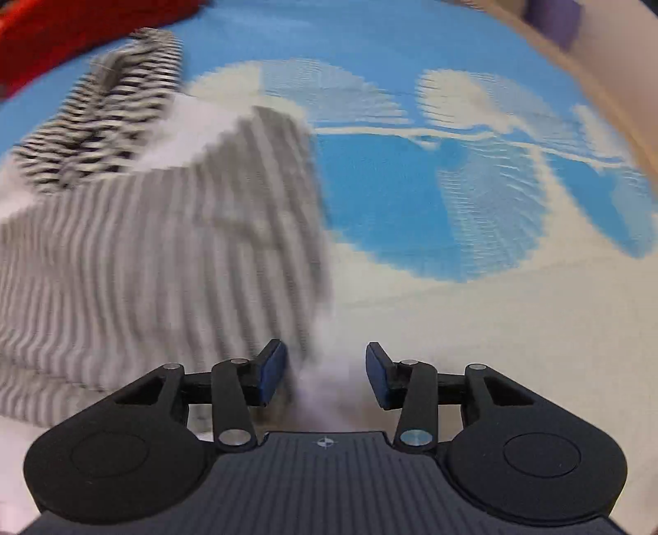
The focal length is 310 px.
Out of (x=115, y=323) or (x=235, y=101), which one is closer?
(x=115, y=323)

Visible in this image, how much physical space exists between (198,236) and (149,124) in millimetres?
150

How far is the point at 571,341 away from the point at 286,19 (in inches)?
24.53

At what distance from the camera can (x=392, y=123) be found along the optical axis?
0.273 metres

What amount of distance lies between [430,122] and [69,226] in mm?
363

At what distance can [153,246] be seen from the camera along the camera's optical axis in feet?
0.627

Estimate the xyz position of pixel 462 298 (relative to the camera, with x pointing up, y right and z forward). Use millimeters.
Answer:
(-15, 93, 199)

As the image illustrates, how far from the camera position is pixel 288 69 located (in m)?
0.312

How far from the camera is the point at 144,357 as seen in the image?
0.160 m

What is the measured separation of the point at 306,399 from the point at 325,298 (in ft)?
0.206

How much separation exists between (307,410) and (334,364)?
0.102 ft

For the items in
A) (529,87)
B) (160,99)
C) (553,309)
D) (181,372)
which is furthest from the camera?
(529,87)

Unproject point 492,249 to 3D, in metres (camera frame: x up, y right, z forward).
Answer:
(0.022, 0.130, 0.219)

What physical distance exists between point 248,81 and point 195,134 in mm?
111

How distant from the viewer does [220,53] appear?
0.335m

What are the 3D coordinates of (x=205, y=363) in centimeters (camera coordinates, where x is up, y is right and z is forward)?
(-5.1, -7.3, 16.4)

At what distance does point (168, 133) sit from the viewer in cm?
24.6

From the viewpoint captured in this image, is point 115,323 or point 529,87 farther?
point 529,87

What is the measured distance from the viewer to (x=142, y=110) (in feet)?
0.788

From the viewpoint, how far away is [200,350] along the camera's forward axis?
16.7cm

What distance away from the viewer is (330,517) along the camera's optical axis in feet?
0.121

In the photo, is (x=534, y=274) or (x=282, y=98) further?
(x=282, y=98)

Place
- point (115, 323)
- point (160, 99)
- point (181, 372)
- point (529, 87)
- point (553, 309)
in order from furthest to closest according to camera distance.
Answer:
point (529, 87) > point (160, 99) > point (553, 309) > point (115, 323) > point (181, 372)
